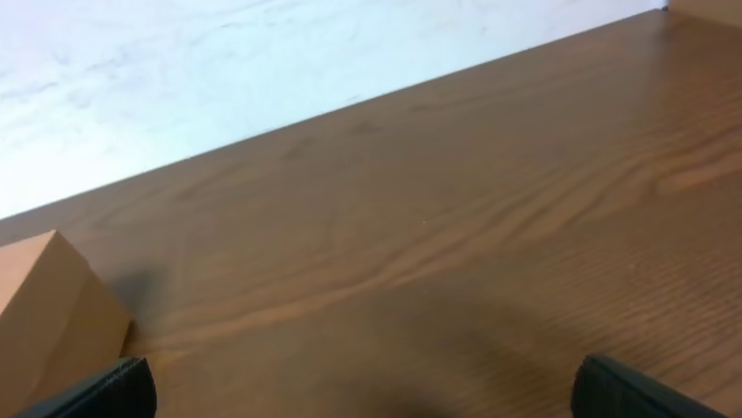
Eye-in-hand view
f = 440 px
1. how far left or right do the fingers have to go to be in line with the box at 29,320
Left by 20.1 centimeters.
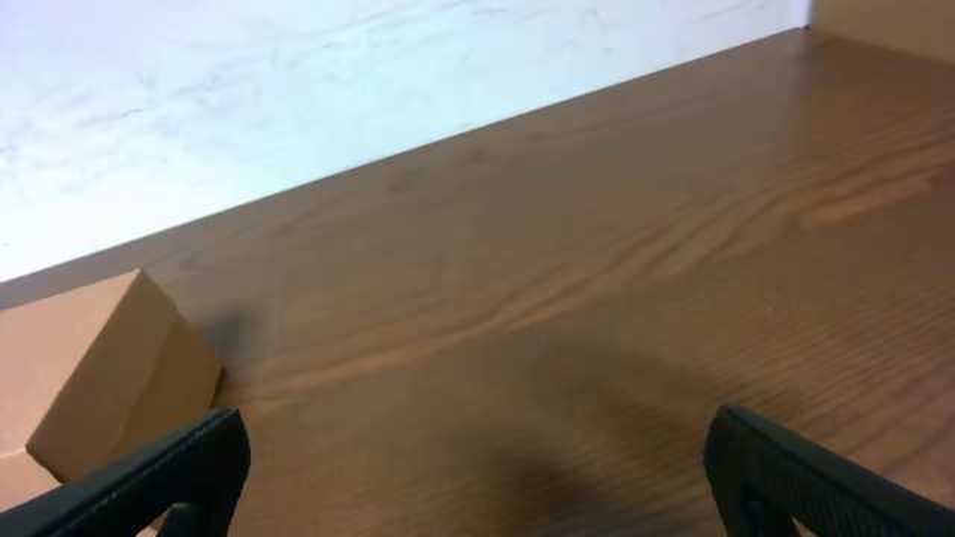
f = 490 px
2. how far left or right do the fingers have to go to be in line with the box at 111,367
Left by 20.1 centimeters.
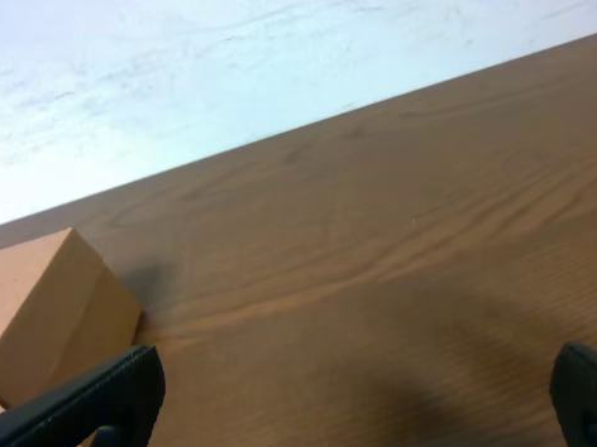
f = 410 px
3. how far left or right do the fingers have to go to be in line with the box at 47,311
Left by 20.1 centimeters.
